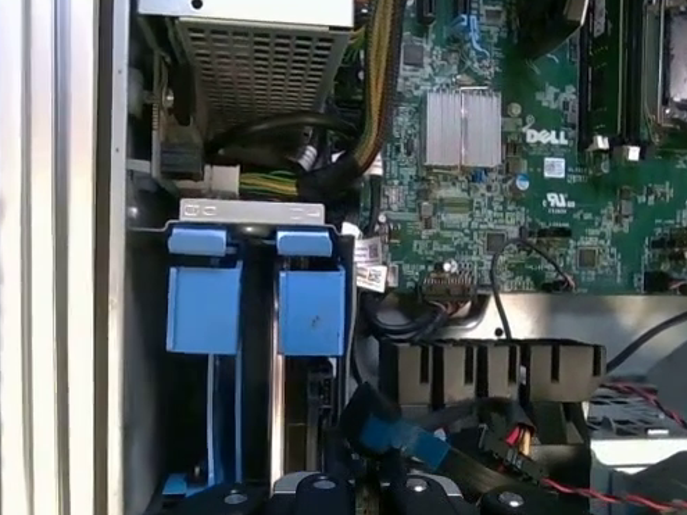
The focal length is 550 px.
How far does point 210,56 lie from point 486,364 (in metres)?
0.170

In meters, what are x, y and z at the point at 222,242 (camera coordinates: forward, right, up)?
(0.162, -0.036, 0.004)

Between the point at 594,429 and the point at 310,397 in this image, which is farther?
the point at 594,429

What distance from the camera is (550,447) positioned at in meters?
0.244

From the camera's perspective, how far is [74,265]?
0.310m

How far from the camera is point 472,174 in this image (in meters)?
0.324

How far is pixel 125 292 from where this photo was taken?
15.0 cm

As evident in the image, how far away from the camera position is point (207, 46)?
17.6 centimetres

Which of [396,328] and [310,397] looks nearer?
[310,397]

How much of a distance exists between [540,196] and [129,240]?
0.830 feet

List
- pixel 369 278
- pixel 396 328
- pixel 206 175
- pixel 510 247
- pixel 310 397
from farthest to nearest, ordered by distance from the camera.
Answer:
pixel 510 247 → pixel 396 328 → pixel 369 278 → pixel 206 175 → pixel 310 397

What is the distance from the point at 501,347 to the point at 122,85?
18.6 cm

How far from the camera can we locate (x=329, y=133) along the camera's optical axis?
1.019ft

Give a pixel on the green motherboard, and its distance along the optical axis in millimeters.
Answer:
(525, 147), 330 millimeters

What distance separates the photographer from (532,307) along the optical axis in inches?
13.37

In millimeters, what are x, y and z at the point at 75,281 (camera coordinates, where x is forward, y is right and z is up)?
(310, -156, -14)

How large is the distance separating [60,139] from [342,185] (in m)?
0.180

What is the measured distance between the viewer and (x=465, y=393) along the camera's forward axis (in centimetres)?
24.2
